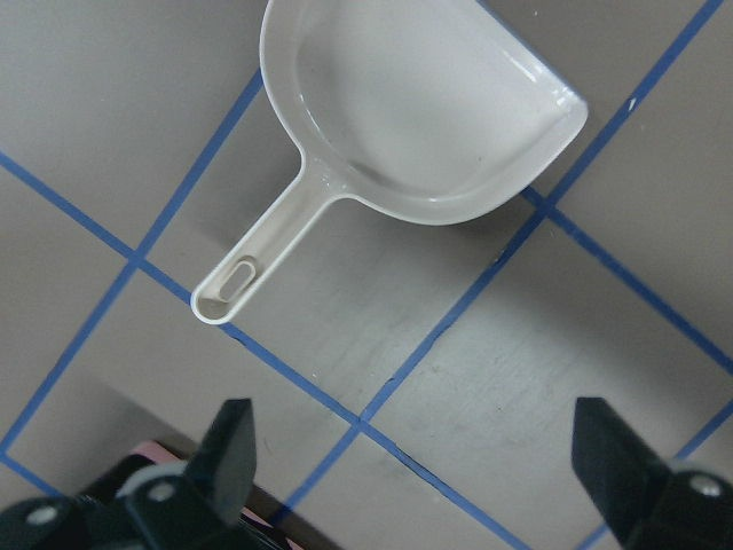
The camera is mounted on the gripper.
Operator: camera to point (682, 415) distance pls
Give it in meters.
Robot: 0.455 m.
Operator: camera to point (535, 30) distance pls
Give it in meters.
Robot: 0.397 m.
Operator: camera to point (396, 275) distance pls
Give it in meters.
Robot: 0.439 m.
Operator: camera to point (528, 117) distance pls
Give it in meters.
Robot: 0.406 m.
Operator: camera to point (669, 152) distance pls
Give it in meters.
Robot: 0.411 m.
